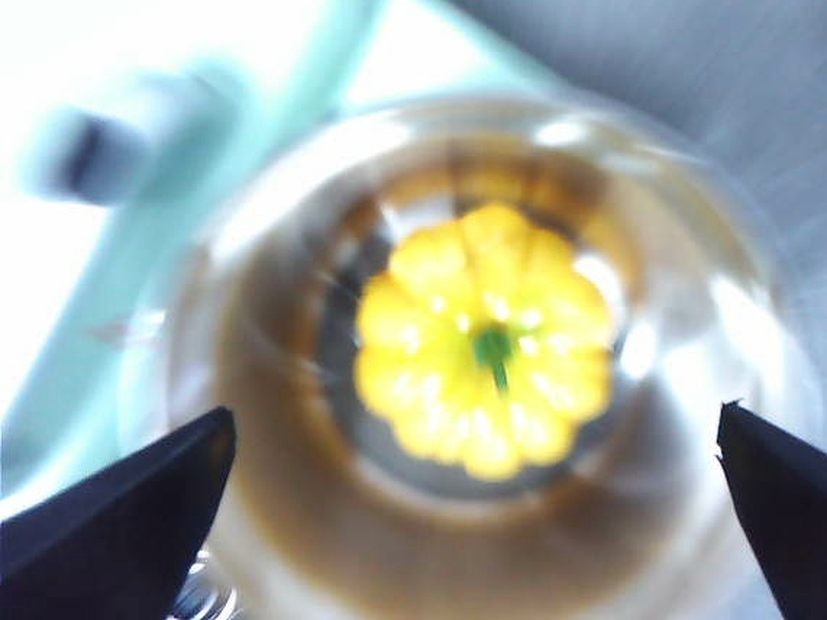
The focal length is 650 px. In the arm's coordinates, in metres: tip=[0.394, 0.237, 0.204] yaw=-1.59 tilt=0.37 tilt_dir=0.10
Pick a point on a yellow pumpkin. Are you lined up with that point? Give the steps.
Yellow pumpkin: pixel (487, 345)
Going straight down, the gripper lands at: (487, 370)
Gap right in the image ≈ 0.000 m
Gap up in the image ≈ 0.007 m
Image right, in the arm's axes = (cos(yaw), sin(yaw)) = (cos(-1.59), sin(-1.59)) = (-0.019, -1.000)
Image up, in the arm's axes = (-sin(yaw), cos(yaw)) = (1.000, -0.019)
Move = gap right · image right + gap up · image up = 0.000 · (-0.019, -1.000) + 0.007 · (1.000, -0.019) = (0.007, 0.000) m
Target = tip + move = (0.394, 0.237) + (0.007, 0.000) = (0.401, 0.237) m
Length of the move = √(0.007² + 0.000²) = 0.007 m
Lined up (within 0.02 m)? 0.007 < 0.02, so yes
